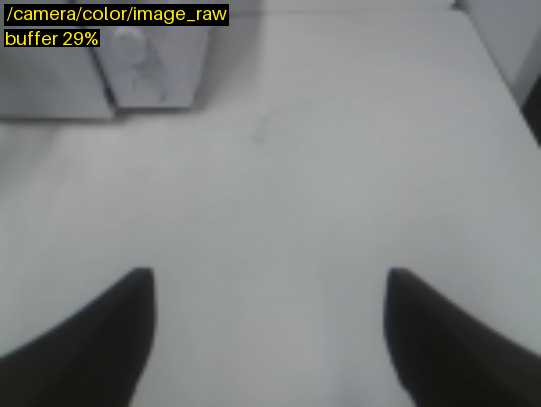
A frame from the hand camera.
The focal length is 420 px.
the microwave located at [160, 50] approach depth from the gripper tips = 38 centimetres
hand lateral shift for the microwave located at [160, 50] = left: 11 centimetres
